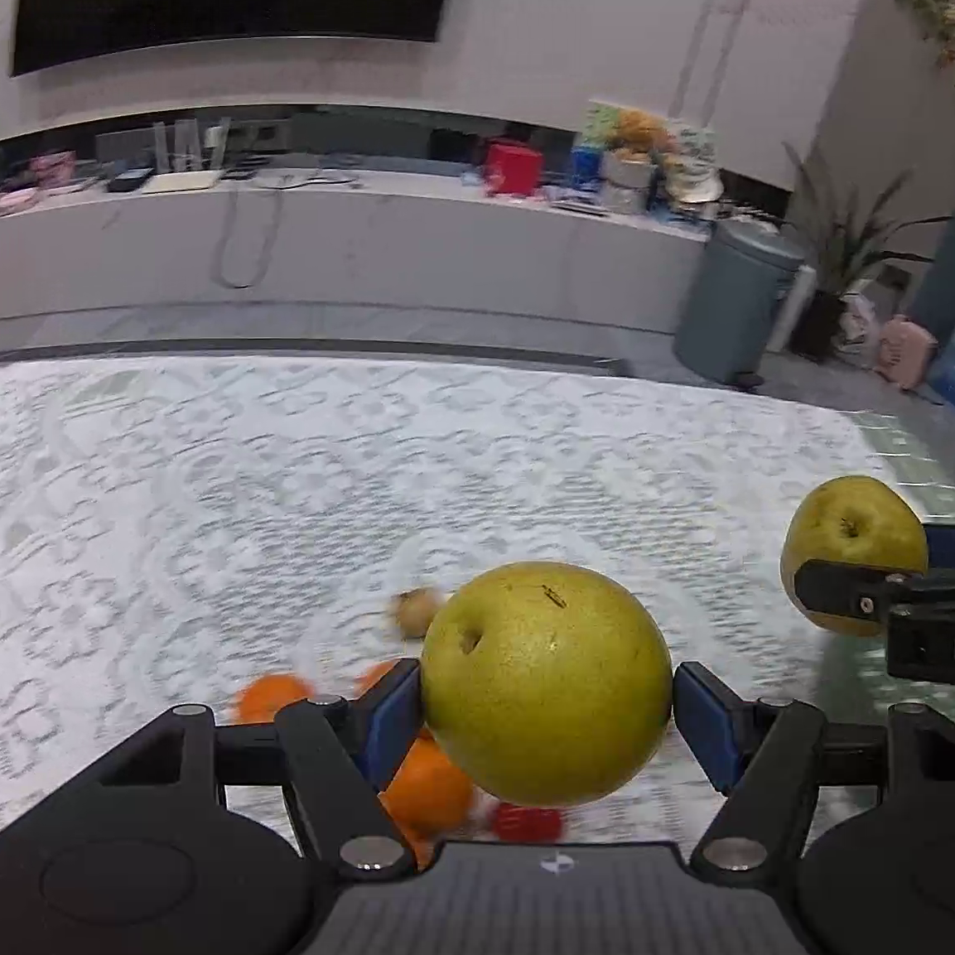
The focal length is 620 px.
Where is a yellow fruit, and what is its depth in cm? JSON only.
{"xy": [545, 666], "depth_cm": 12.2}
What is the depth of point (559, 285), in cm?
153.3
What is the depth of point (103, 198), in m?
1.047
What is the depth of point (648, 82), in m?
1.379
